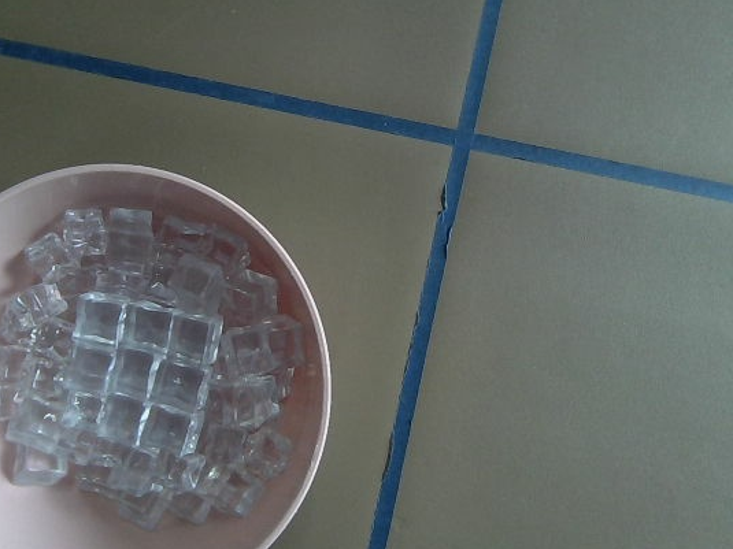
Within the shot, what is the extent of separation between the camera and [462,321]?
14.78 inches

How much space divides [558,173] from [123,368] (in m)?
0.267

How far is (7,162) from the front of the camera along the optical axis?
0.377m

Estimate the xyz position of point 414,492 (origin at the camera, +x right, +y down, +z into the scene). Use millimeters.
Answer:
(28, 127, 373)

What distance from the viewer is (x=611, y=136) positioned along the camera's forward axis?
378 millimetres

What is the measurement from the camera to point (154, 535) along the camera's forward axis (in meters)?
0.328

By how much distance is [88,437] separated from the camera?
325mm

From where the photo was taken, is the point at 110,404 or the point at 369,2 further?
the point at 369,2

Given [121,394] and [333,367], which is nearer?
[121,394]

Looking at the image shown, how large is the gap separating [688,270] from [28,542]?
0.385 m

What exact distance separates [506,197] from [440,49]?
0.318 feet

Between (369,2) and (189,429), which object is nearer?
(189,429)

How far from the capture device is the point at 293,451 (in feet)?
1.052

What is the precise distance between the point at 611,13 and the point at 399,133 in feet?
0.474

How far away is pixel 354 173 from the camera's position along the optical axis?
0.377 metres

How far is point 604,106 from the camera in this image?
14.91 inches

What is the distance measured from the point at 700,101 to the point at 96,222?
0.349m

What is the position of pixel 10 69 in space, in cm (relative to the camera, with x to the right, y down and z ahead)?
(-21.8, -12.6, 37.8)

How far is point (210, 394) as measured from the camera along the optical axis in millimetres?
321

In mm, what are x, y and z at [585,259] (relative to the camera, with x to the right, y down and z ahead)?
(128, -9, 377)

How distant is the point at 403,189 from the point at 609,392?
0.552ft
